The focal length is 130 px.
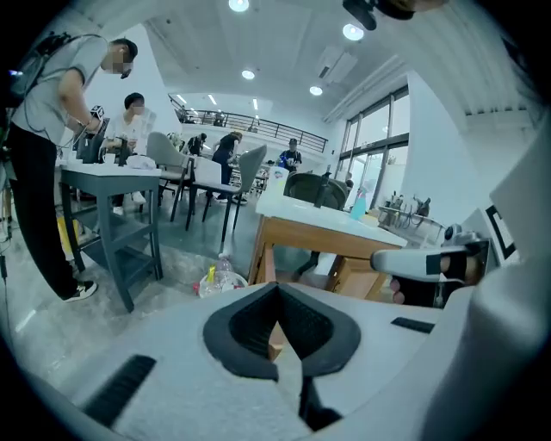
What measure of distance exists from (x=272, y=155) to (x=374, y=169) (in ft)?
14.142

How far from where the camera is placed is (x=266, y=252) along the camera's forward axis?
1.083ft

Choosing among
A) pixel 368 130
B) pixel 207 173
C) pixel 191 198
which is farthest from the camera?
pixel 368 130

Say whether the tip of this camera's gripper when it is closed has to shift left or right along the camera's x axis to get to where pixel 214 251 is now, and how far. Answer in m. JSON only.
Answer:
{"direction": "left", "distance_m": 0.423}

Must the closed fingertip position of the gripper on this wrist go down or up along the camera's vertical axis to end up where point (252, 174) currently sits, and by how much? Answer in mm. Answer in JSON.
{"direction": "up", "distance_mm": 364}

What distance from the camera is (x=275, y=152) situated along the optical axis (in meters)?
5.633

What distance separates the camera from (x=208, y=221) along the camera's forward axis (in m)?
1.300

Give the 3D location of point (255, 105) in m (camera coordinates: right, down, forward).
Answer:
(-0.878, -5.095, 4.773)

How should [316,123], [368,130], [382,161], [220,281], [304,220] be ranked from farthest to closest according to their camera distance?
[316,123] > [368,130] > [382,161] > [220,281] > [304,220]

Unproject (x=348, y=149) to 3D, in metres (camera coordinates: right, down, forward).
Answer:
(2.971, -2.776, 4.499)

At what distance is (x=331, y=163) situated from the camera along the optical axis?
5227 mm

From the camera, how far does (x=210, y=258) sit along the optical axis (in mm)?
756

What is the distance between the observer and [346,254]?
37.5cm

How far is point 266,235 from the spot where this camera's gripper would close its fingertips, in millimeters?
227

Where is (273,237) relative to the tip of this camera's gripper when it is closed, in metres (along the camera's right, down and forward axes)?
(-0.012, -0.003, 0.228)

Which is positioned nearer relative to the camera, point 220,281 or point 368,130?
point 220,281

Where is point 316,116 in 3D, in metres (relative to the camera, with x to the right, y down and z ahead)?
(1.920, -4.675, 4.959)

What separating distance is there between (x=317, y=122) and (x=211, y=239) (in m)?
6.636

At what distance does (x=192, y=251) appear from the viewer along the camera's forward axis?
0.764 meters

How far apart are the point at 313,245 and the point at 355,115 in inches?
257.18

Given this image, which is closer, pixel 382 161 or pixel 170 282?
pixel 170 282

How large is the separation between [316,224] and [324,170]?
19.847 ft

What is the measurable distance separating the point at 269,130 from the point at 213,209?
17.445 feet

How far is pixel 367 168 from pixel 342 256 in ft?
14.518

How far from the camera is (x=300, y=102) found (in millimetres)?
4675

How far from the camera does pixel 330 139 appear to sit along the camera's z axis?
5228 mm

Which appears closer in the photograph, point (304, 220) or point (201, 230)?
point (304, 220)
